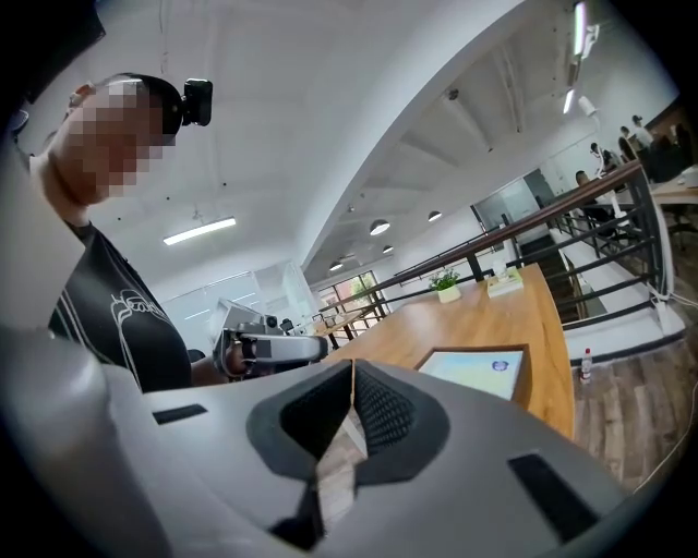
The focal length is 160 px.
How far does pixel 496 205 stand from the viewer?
5.063 m

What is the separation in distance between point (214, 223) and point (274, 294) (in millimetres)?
2088

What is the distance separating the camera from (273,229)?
4.101 m

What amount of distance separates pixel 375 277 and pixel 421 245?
2854 mm

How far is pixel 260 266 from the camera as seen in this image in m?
3.716

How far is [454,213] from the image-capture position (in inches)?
247.07

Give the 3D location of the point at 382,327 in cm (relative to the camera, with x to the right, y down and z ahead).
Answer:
(21.0, 31.9, 103.6)

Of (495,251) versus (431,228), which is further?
(431,228)

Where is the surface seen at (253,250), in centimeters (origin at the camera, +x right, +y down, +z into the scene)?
(-241.0, -71.0, 375.2)

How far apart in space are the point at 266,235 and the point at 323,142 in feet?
9.185

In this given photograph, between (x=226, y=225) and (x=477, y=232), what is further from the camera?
(x=477, y=232)

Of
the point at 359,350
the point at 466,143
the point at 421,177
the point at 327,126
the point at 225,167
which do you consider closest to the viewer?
the point at 359,350

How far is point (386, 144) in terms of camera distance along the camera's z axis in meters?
1.393

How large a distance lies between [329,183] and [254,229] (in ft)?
8.936

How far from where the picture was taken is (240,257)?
356.1cm

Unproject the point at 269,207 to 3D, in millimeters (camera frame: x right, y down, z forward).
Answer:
(-1980, -1756, 3663)

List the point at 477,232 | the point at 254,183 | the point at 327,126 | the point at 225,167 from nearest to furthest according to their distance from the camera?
the point at 327,126 < the point at 225,167 < the point at 254,183 < the point at 477,232

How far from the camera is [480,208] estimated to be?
18.639 feet

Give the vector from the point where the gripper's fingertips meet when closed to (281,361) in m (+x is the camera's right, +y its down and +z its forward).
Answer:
(-0.068, 0.039, 0.057)

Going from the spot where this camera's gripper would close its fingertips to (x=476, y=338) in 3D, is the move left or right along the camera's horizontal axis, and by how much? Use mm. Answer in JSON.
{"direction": "right", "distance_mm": 399}

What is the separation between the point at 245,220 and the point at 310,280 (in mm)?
3948

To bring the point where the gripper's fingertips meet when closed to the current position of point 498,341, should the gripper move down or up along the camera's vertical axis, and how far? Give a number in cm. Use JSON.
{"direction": "down", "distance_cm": 12.0}

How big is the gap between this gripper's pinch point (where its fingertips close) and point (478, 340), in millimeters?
513

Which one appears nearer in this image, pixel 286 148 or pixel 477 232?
pixel 286 148

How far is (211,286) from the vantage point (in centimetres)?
309.0

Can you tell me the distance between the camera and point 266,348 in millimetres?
169

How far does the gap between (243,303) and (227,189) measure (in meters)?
2.465
